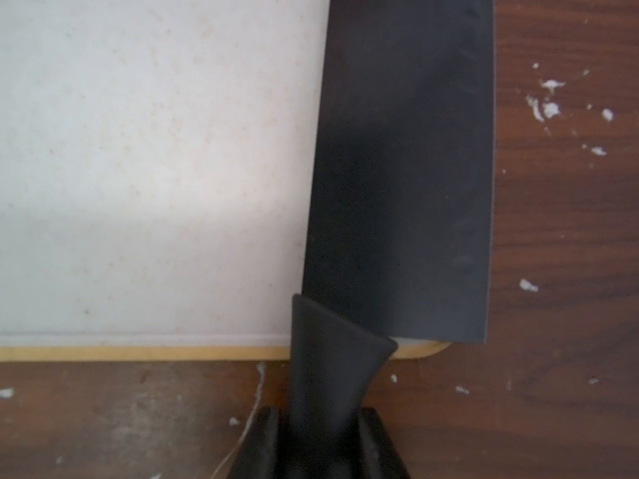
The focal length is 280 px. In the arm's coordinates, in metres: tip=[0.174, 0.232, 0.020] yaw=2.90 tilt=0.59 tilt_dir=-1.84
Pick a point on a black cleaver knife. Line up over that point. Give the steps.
Black cleaver knife: at (400, 175)
Going straight down, the gripper lands at: (304, 414)
Gap right in the picture: about 0.034 m
Gap up in the picture: about 0.078 m
Picture right, in the arm's axes = (cos(yaw), sin(yaw)) = (cos(2.90), sin(2.90)) = (-0.971, 0.239)
Picture up, in the arm's axes = (-sin(yaw), cos(yaw)) = (-0.239, -0.971)
Move = gap right * picture right + gap up * picture up = 0.034 * (-0.971, 0.239) + 0.078 * (-0.239, -0.971) = (-0.052, -0.068) m
New position = tip + move = (0.174, 0.232) + (-0.052, -0.068) = (0.122, 0.164) m
Length of the move = sqrt((-0.052)^2 + (-0.068)^2) = 0.086 m
Lined up to begin with (within 0.02 m)? 0.086 >= 0.02, so no
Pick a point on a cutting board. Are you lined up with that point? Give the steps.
Cutting board: at (88, 175)
Going straight down, the gripper lands at: (304, 414)
Gap right in the picture: about -0.081 m
Gap up in the picture: about 0.077 m
Picture right, in the arm's axes = (cos(yaw), sin(yaw)) = (cos(2.90), sin(2.90)) = (-0.971, 0.239)
Picture up, in the arm's axes = (-sin(yaw), cos(yaw)) = (-0.239, -0.971)
Move = gap right * picture right + gap up * picture up = -0.081 * (-0.971, 0.239) + 0.077 * (-0.239, -0.971) = (0.060, -0.094) m
New position = tip + move = (0.174, 0.232) + (0.060, -0.094) = (0.234, 0.138) m
Length of the move = sqrt(0.060^2 + (-0.094)^2) = 0.112 m
Lined up (within 0.02 m)? 0.112 >= 0.02, so no
